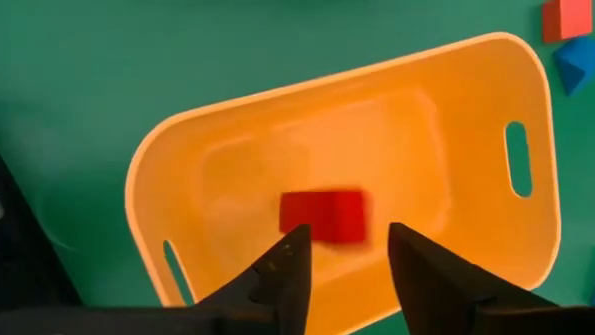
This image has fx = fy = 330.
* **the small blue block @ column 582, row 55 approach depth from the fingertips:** 176 millimeters
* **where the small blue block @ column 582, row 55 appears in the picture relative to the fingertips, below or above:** Above
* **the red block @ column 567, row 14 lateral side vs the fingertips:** Right
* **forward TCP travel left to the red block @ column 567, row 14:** 172 millimeters
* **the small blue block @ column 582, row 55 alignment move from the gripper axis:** 198 millimeters to the right, 64 millimeters up
